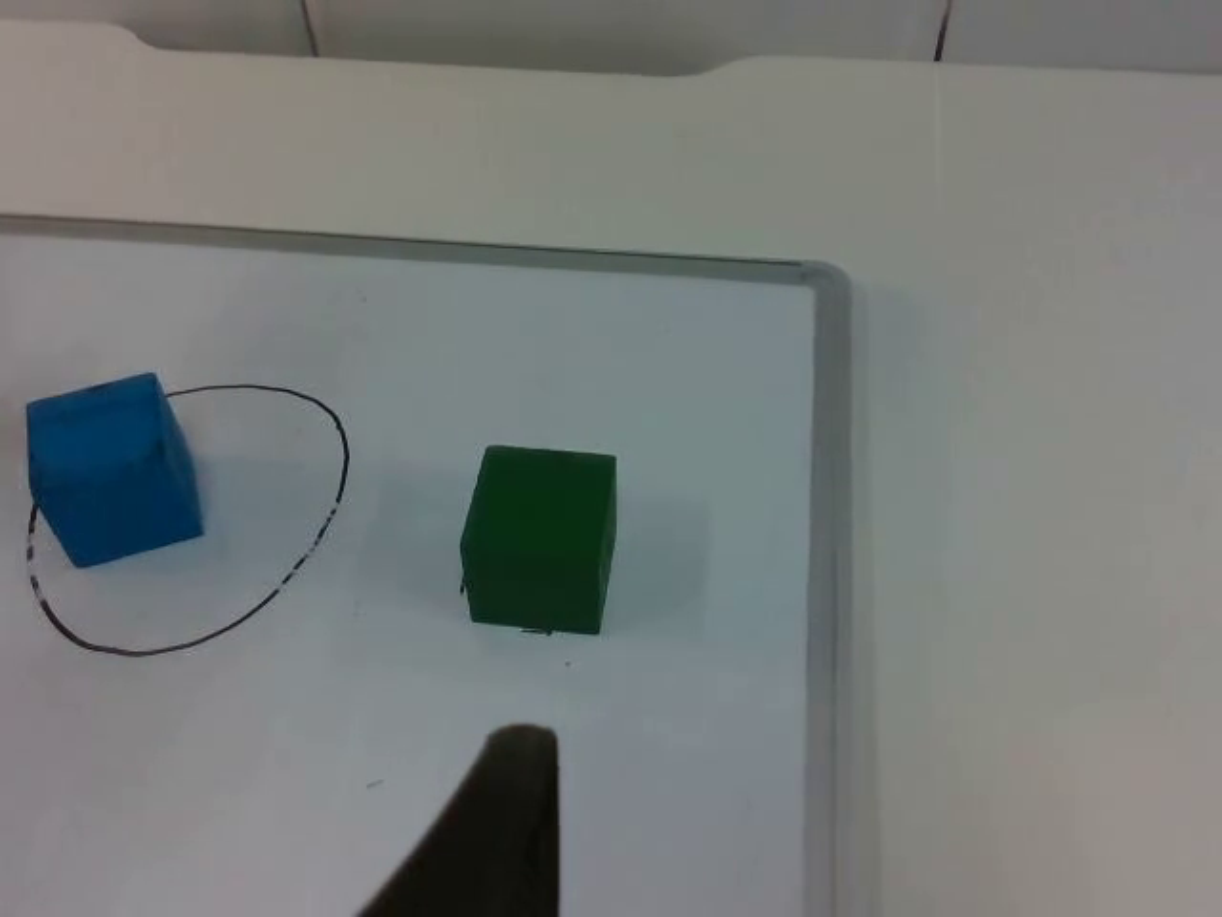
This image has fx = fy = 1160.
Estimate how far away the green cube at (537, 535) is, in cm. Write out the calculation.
Real span ~ 6.8 cm
Endpoints: (530, 632), (545, 449)
Apparent span = sqrt((545 - 530)**2 + (632 - 449)**2) = 184 px
Depth = focal length * real span / apparent span = 1160 * 6.8 / 184 = 42.9 cm
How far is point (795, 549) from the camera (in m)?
0.45
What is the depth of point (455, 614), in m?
0.44
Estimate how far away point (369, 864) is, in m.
0.37
